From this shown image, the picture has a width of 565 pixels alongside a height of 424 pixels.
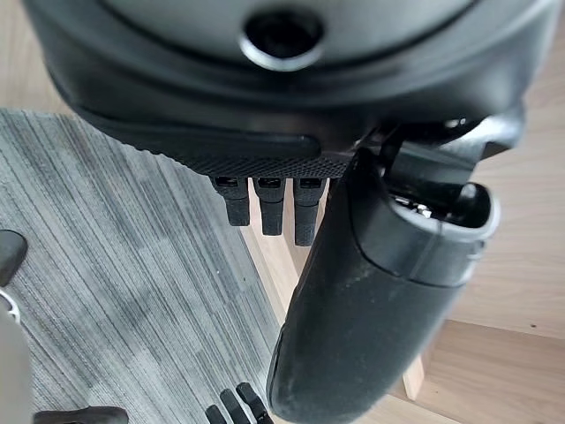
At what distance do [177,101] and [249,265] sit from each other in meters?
0.738

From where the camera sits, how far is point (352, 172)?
6.1 cm

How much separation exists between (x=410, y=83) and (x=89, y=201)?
629 mm

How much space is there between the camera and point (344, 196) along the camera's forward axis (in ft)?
0.203

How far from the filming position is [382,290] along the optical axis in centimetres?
6.1

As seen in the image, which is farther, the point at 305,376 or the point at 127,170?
the point at 127,170

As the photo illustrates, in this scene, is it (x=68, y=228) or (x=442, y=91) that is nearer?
(x=442, y=91)

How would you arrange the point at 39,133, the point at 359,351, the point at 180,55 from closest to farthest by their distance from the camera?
the point at 180,55
the point at 359,351
the point at 39,133

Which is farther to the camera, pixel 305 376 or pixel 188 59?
pixel 305 376

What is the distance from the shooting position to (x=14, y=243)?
0.444 meters

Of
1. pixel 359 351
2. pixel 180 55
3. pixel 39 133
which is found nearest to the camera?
pixel 180 55

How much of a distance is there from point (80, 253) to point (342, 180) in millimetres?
614

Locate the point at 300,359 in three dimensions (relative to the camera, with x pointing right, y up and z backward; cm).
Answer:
(0.2, -4.0, -7.9)

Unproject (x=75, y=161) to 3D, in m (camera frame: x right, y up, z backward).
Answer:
(-0.412, 0.114, -0.501)

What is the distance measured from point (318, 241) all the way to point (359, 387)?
44 millimetres

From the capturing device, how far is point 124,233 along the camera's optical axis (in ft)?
1.823

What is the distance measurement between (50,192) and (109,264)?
16.6 cm

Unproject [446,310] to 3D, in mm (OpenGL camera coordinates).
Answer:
(36, -21, -64)

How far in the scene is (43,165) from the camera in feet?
1.541

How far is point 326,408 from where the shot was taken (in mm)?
83

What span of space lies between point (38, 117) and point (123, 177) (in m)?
0.158

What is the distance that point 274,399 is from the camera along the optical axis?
3.63 inches

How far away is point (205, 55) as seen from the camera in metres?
0.042
